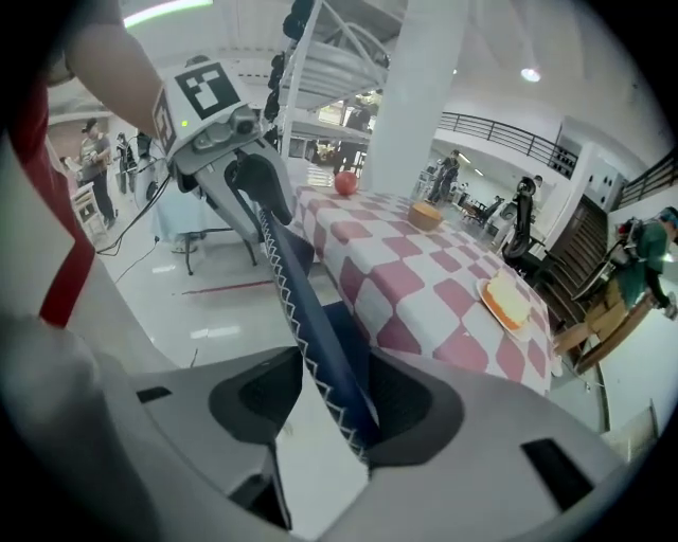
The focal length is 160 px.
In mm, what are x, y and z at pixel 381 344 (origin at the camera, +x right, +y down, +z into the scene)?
(70, 119, 246)

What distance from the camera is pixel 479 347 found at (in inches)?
6.11

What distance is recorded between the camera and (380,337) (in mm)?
244

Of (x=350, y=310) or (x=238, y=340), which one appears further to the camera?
(x=238, y=340)

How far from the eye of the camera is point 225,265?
3.765ft

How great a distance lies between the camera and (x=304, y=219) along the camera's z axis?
1.469 ft

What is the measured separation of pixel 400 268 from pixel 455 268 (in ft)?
0.493

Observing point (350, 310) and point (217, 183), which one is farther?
point (350, 310)

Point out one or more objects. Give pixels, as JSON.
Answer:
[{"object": "backrest", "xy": [307, 317]}]

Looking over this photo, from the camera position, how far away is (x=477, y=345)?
0.157m

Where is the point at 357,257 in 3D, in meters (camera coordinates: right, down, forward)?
(0.030, -0.025, 0.264)

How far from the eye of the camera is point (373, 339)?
0.265 metres

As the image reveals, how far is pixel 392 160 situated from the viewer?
0.680 m

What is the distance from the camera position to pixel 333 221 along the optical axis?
32.7cm

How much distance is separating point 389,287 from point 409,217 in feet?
1.018

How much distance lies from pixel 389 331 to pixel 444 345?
0.273 feet

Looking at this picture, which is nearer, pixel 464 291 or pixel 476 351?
pixel 476 351

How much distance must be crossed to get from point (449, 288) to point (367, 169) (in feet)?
2.534
